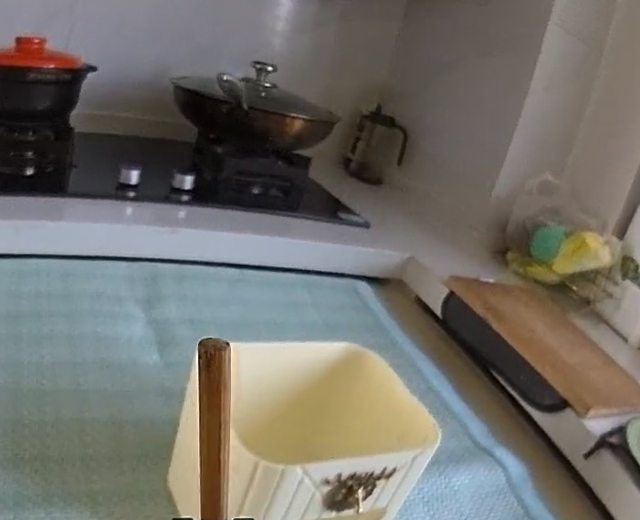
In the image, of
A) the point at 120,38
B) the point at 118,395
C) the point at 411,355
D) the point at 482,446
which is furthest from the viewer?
the point at 120,38

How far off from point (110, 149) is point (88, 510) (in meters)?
0.828

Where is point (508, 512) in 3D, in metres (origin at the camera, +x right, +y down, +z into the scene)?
(0.208, 0.249, 0.528)

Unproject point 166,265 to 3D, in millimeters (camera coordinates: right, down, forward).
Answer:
(-209, 5, 759)

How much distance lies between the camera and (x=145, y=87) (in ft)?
3.976

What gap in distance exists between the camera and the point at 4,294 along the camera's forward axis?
59.5 centimetres

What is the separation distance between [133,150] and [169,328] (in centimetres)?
56.6

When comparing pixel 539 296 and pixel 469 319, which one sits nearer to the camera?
pixel 469 319

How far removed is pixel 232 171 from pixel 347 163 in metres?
0.497

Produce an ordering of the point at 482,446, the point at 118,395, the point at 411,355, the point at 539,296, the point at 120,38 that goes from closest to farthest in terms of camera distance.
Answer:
the point at 118,395
the point at 482,446
the point at 411,355
the point at 539,296
the point at 120,38

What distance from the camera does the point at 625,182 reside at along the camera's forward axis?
40.38 inches

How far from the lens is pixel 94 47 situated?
112.0 cm

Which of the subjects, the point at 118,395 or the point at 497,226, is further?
the point at 497,226

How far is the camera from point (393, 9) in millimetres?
1376

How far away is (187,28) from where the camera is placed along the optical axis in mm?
1192

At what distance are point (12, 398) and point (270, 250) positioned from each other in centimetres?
46.7

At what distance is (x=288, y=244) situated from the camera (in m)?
0.855

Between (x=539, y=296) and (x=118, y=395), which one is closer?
(x=118, y=395)

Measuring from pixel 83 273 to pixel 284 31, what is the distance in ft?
2.835

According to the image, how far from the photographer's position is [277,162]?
1.059m

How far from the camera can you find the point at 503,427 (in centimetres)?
67.5

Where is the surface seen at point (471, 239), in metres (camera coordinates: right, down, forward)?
(0.318, -0.053, 1.159)

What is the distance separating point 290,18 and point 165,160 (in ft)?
1.666
